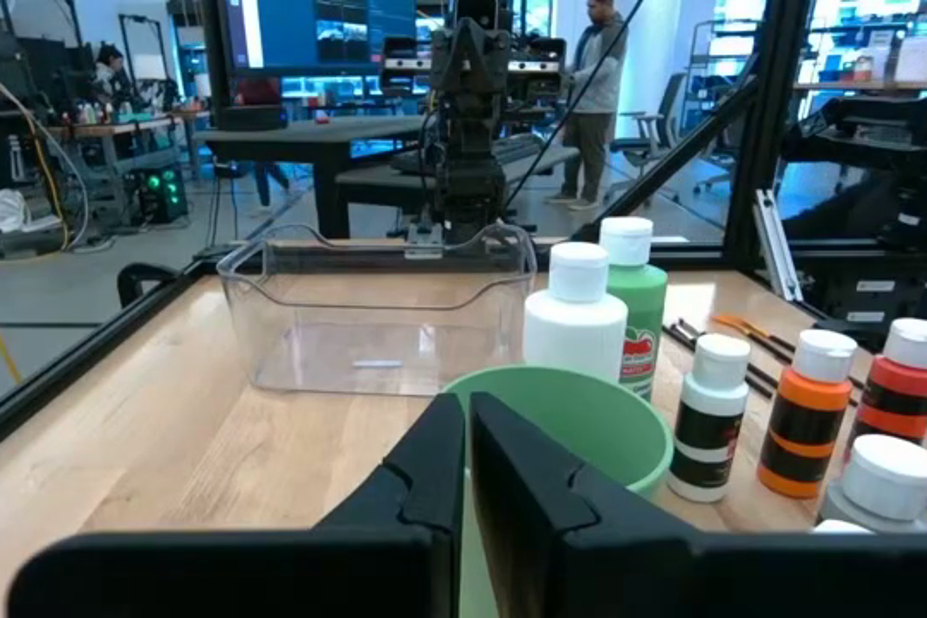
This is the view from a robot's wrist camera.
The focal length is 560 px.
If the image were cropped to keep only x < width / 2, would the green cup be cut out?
yes
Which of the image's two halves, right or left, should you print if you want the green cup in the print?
right
